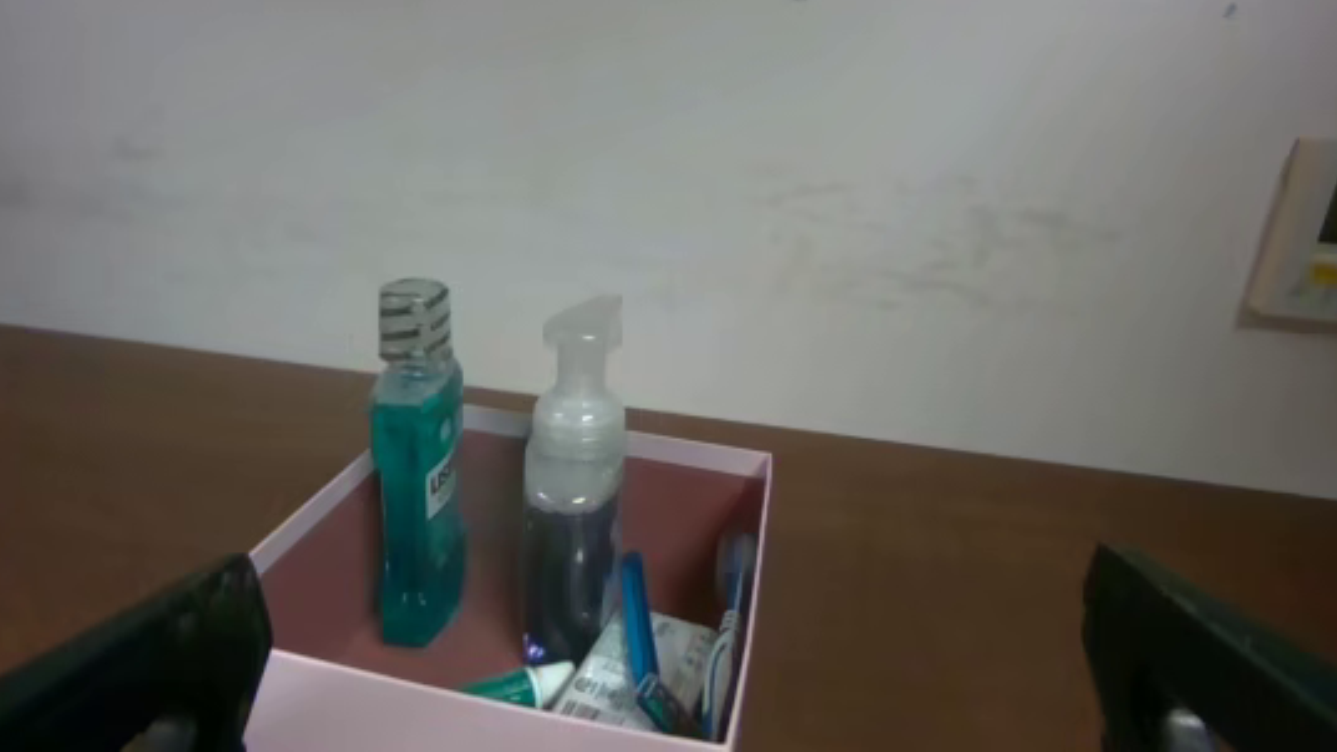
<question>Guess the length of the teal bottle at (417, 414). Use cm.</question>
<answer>18.0</answer>
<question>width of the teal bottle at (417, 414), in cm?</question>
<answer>3.5</answer>
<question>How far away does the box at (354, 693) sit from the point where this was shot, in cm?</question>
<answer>25.9</answer>
